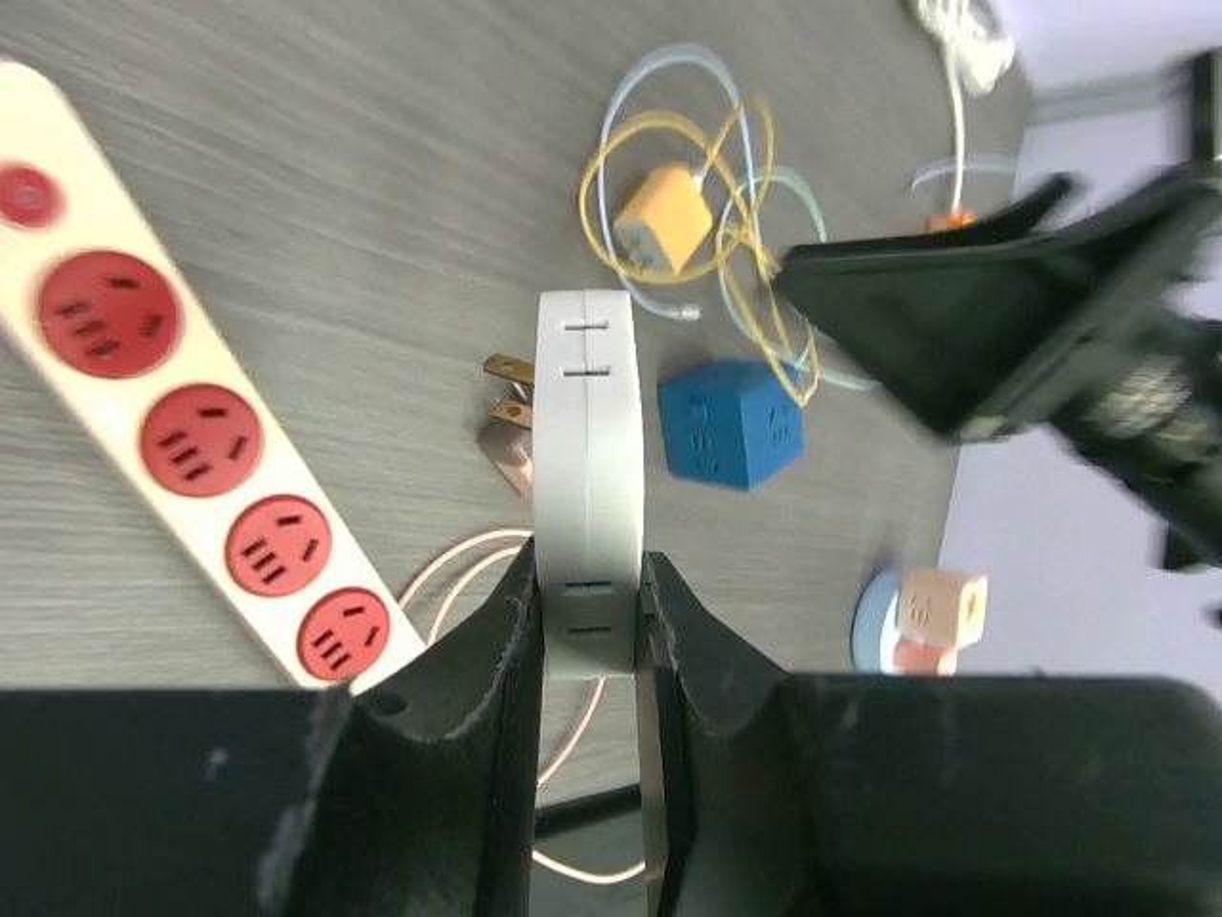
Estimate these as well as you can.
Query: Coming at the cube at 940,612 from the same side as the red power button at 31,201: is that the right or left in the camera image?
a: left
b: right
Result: a
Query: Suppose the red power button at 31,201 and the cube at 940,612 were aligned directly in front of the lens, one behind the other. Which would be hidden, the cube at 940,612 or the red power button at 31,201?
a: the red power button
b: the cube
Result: b
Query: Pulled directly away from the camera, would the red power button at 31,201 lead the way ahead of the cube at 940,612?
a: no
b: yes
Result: a
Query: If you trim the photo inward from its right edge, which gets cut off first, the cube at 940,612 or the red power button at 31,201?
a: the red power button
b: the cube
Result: b
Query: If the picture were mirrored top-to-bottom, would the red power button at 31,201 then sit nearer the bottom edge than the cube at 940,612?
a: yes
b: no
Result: a
